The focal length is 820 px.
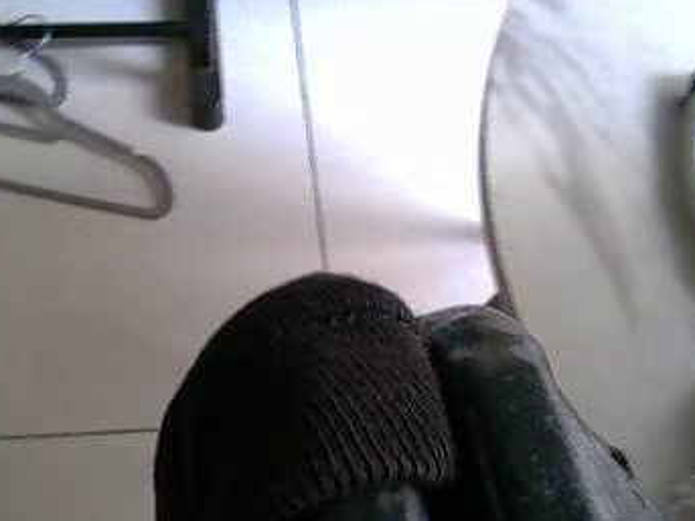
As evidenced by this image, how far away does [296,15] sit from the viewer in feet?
3.079

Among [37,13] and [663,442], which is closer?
[663,442]

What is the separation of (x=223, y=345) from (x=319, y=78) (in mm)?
859

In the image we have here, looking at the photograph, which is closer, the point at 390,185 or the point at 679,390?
the point at 679,390

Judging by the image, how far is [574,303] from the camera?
35.3cm

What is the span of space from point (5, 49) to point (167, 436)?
90.1 centimetres

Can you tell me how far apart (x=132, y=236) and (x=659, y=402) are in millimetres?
574

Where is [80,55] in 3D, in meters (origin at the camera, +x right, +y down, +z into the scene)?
(-0.289, -0.221, 0.877)

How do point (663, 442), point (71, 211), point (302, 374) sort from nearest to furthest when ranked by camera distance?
point (302, 374) → point (663, 442) → point (71, 211)

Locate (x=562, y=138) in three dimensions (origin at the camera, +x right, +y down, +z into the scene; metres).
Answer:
(0.097, -0.055, 0.389)

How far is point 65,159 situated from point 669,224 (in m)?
0.624

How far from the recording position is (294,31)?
928 millimetres

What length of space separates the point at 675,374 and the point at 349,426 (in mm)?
322

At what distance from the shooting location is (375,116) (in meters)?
0.894

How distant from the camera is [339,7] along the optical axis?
0.951 meters

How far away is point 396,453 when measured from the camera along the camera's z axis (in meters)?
0.061

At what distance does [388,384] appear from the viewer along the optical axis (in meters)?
0.065

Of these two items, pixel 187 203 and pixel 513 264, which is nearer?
pixel 513 264

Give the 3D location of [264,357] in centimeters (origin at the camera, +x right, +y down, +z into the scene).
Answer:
(-0.7, 0.8, 6.7)

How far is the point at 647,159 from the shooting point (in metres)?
0.393

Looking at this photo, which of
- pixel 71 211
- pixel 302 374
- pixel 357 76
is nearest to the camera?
pixel 302 374

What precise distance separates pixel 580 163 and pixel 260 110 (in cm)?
54.4

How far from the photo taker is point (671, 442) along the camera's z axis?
1.100 ft
